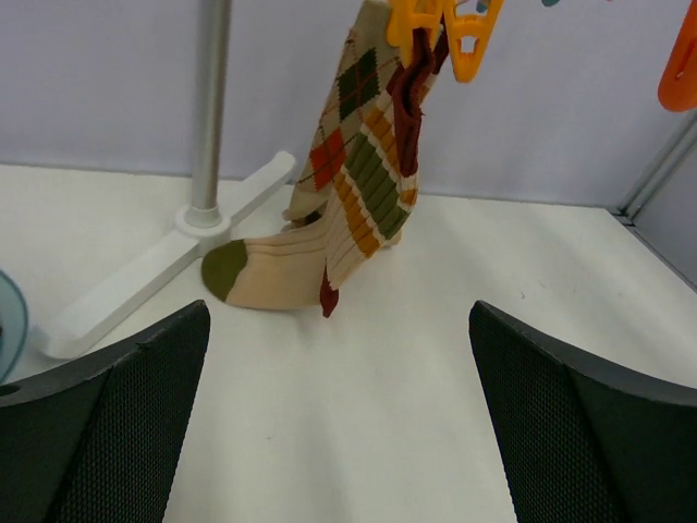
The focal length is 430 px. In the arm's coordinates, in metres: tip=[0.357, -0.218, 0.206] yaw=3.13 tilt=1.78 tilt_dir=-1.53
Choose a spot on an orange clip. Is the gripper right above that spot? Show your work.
Orange clip: at (679, 82)
Where the gripper would land: below the picture
Gap right in the picture ≈ 0.129 m
Gap up in the picture ≈ 0.082 m
Picture right, in the arm's axes = (cos(yaw), sin(yaw)) = (cos(3.13), sin(3.13)) = (-1.000, 0.012)
Picture up, in the arm's axes = (-sin(yaw), cos(yaw)) = (-0.012, -1.000)
Move = gap right × picture right + gap up × picture up = 0.129 × (-1.000, 0.012) + 0.082 × (-0.012, -1.000) = (-0.130, -0.080) m
Goal = tip + move = (0.357, -0.218) + (-0.130, -0.080) = (0.227, -0.298) m
Distance to move = √((-0.130)² + (-0.080)²) = 0.153 m
Lined up (within 0.02 m)? 0.153 ≥ 0.02, so no
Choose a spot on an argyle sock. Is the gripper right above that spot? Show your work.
Argyle sock: at (294, 269)
Where the gripper would land: below the picture
Gap right in the picture ≈ -0.014 m
Gap up in the picture ≈ 0.206 m
Picture right, in the arm's axes = (cos(yaw), sin(yaw)) = (cos(3.13), sin(3.13)) = (-1.000, 0.012)
Picture up, in the arm's axes = (-sin(yaw), cos(yaw)) = (-0.012, -1.000)
Move = gap right × picture right + gap up × picture up = -0.014 × (-1.000, 0.012) + 0.206 × (-0.012, -1.000) = (0.012, -0.206) m
Goal = tip + move = (0.357, -0.218) + (0.012, -0.206) = (0.369, -0.424) m
Distance to move = √(0.012² + (-0.206)²) = 0.206 m
Lined up (within 0.02 m)? 0.206 ≥ 0.02, so no
